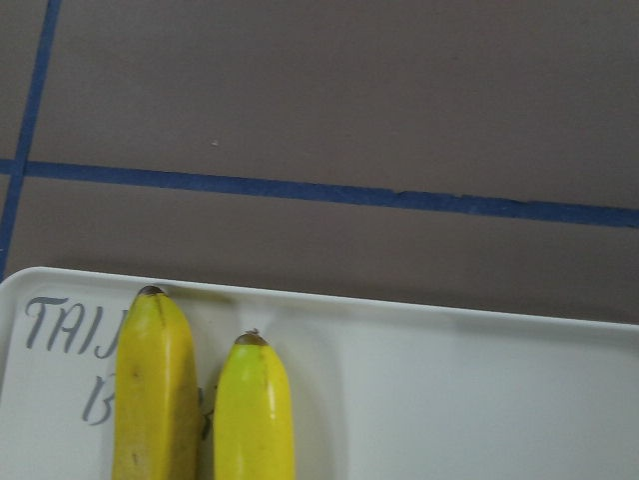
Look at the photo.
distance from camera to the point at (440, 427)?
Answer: About 0.234 metres
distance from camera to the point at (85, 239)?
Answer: About 0.278 metres
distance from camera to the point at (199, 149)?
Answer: About 0.275 metres
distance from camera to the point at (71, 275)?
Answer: About 0.268 metres
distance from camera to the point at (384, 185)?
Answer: About 0.255 metres
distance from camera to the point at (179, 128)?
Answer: About 0.278 metres
